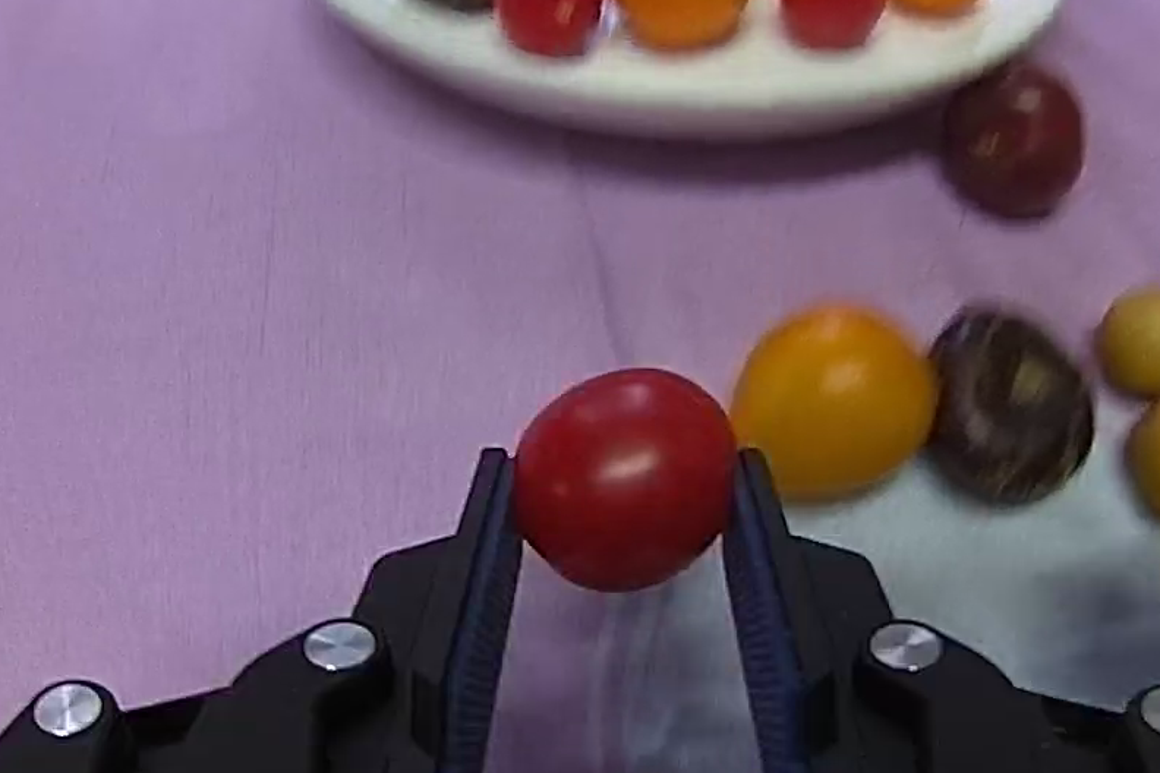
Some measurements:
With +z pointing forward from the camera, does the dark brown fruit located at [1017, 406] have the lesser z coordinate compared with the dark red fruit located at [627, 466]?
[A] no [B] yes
A

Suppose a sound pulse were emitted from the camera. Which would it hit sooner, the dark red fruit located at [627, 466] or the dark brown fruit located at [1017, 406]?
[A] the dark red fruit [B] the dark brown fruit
A

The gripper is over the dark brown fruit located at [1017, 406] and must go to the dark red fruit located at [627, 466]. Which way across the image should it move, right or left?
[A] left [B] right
A

